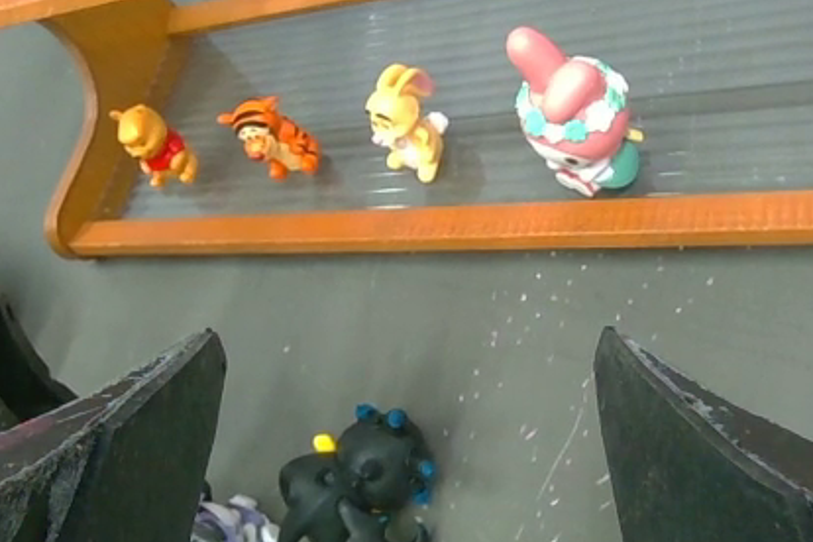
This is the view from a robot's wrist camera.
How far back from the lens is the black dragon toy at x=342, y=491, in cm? 29.5 cm
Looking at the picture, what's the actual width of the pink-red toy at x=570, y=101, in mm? 41 mm
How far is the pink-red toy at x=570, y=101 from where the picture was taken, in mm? 280 mm
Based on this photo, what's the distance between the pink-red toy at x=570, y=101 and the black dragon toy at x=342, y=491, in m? 0.170 m
